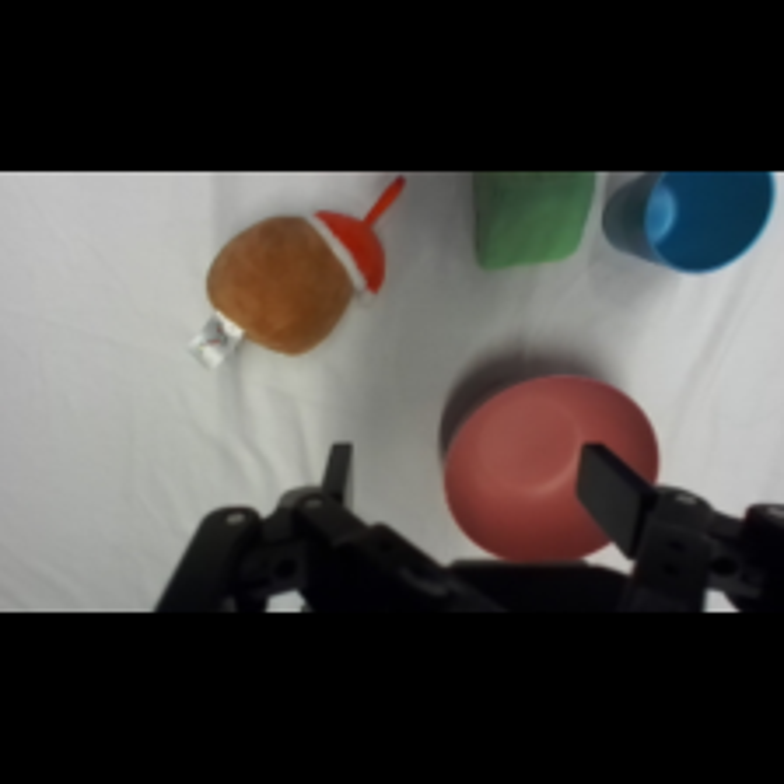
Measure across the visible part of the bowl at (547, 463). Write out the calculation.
Physical span ~ 18.4 cm
Edge pixels: (483, 548), (610, 385)
Span in pixels = sqrt((610 - 483)**2 + (548 - 385)**2) = 207 px
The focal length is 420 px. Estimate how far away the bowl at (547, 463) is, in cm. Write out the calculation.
Depth = focal length * physical span / span in pixels = 420 * 18.4 / 207 = 37.3 cm
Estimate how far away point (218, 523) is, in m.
0.10
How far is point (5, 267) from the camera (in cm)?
36.7
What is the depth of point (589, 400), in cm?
36.7
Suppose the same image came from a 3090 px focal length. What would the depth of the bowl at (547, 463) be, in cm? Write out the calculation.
Depth = focal length * physical span / span in pixels = 3090 * 18.4 / 207 = 274.7 cm
